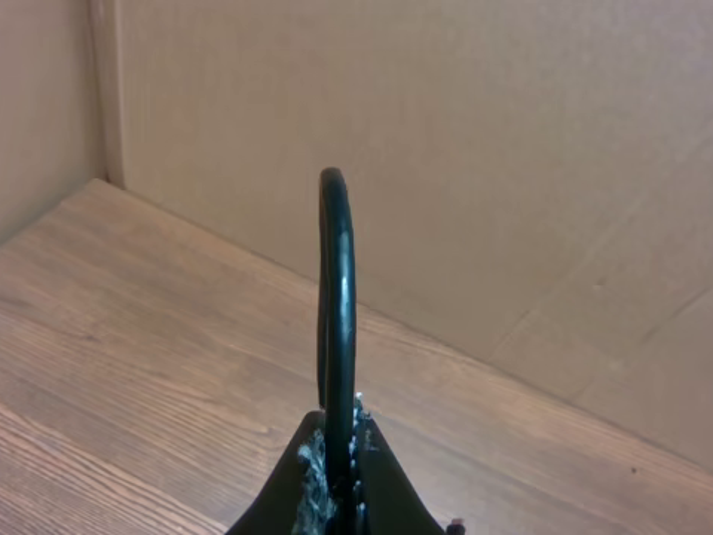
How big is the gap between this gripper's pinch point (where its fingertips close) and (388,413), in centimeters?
60.3

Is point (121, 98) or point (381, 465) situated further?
point (121, 98)

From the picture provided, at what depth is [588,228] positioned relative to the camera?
574 millimetres

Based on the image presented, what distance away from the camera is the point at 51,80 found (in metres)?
0.658

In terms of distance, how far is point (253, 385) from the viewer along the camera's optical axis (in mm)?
648

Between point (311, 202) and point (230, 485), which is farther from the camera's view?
point (311, 202)

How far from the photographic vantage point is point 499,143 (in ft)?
1.797

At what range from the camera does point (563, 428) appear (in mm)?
734

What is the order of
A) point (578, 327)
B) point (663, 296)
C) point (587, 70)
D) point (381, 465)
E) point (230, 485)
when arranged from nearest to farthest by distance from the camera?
point (381, 465), point (587, 70), point (230, 485), point (663, 296), point (578, 327)

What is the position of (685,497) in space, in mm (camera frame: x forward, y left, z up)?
(711, -484, -338)

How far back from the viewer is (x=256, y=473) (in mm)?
574

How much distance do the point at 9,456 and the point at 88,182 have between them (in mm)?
465

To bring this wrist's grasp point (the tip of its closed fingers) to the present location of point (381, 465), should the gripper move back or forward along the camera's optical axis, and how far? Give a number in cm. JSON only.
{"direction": "back", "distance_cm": 2.5}

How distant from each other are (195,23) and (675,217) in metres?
0.601

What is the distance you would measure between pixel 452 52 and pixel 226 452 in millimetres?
523

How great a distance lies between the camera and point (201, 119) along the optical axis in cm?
67.3

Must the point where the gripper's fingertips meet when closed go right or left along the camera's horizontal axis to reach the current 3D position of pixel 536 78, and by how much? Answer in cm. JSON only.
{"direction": "right", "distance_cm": 18.6}

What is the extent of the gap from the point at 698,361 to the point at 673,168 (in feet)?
0.959

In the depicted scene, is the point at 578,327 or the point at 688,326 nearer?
the point at 688,326

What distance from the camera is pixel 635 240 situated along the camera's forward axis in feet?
1.847

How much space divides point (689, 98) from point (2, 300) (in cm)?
83.2

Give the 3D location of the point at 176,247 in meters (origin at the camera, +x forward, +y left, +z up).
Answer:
(0.767, 0.290, 0.032)

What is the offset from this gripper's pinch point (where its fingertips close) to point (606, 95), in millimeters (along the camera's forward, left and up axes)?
(383, -250, 204)

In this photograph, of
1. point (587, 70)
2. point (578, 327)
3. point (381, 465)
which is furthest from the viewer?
point (578, 327)

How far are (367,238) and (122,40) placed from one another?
0.426 meters

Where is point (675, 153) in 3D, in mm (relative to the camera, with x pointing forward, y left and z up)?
(489, -322, 115)

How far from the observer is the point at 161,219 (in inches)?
31.35
